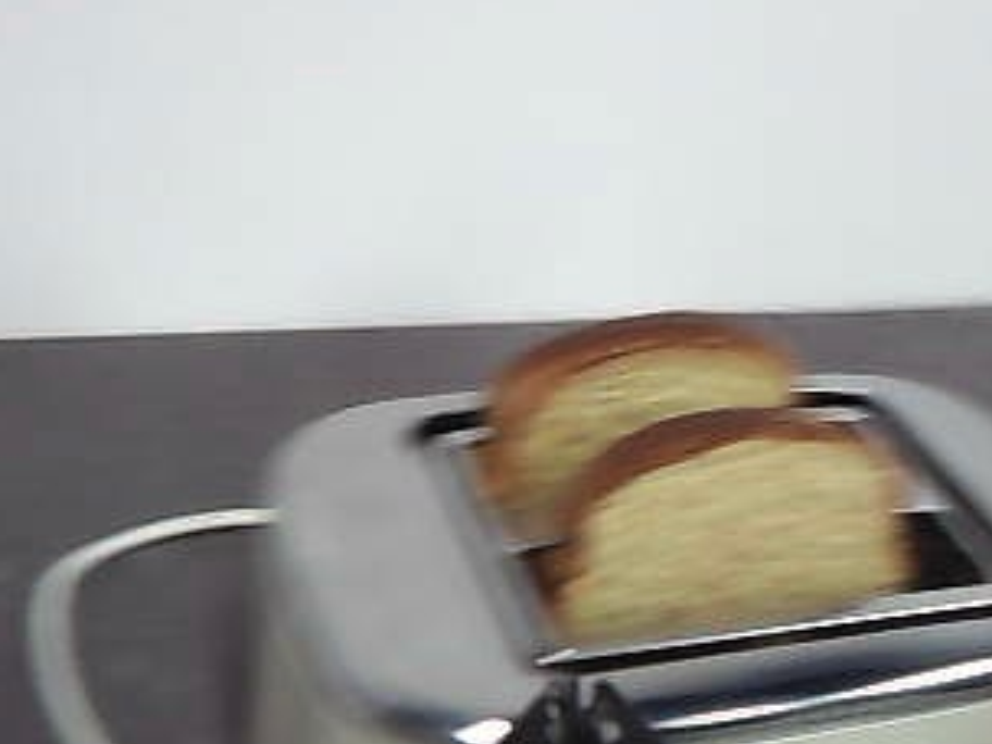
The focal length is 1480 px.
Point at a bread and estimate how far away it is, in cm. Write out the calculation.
Location: (719, 520)
Edges: (564, 540), (904, 495)
Apparent size = sqrt((904 - 564)^2 + (540 - 495)^2) = 343 px
Physical size: about 9.4 cm
Depth = focal length * physical size / apparent size = 1480 * 9.4 / 343 = 40.6 cm
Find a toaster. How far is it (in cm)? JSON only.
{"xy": [905, 739], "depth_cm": 39.0}
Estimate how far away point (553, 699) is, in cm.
12.8
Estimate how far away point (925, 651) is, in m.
0.39
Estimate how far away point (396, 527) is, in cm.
40.5
